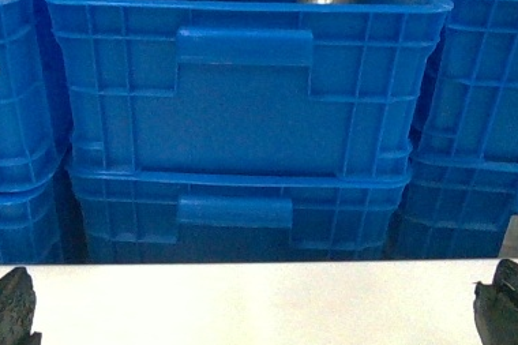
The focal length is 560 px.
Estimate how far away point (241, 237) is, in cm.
52.8
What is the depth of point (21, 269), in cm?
9.8
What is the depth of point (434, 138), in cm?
51.8
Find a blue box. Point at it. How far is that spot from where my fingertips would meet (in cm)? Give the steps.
Where the fingertips would meet: at (264, 275), depth ~ 10.0 cm
Blue box: at (262, 85), depth ~ 44.5 cm
Forward = object depth - fingertip depth = 44.5 - 10.0 = 34.5 cm
Right of the fingertips ~ 2.8 cm
Down from the fingertips ~ -7.5 cm
Straight-line distance = sqrt(forward**2 + right**2 + down**2) = sqrt(34.5**2 + 2.8**2 + (-7.5)**2) = 35.4 cm
